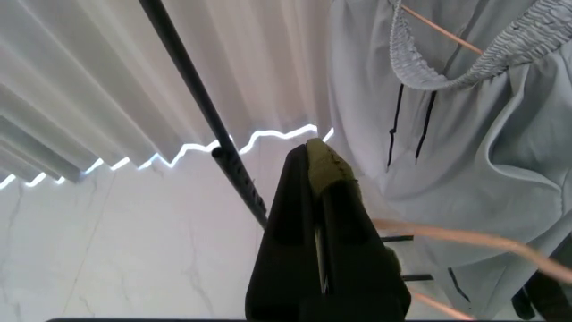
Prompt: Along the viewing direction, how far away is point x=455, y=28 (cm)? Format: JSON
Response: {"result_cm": 33.1}

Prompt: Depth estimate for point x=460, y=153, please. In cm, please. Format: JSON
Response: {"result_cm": 38.3}

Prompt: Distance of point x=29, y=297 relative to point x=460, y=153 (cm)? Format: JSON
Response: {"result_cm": 167.8}

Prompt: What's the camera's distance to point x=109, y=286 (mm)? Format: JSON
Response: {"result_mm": 1195}

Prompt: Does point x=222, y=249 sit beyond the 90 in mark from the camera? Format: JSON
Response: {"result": false}

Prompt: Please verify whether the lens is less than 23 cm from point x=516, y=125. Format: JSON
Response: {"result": false}

